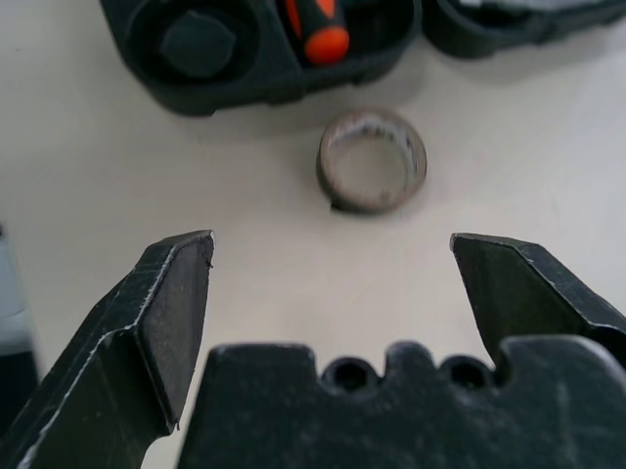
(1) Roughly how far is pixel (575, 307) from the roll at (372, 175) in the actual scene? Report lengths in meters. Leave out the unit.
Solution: 0.132
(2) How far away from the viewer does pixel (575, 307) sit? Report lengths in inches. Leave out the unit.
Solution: 2.4
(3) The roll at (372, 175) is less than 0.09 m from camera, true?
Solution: No.
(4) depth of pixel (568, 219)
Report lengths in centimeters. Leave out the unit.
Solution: 19.5
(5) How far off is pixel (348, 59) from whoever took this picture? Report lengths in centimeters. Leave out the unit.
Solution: 18.2
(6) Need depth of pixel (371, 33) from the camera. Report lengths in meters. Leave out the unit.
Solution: 0.191
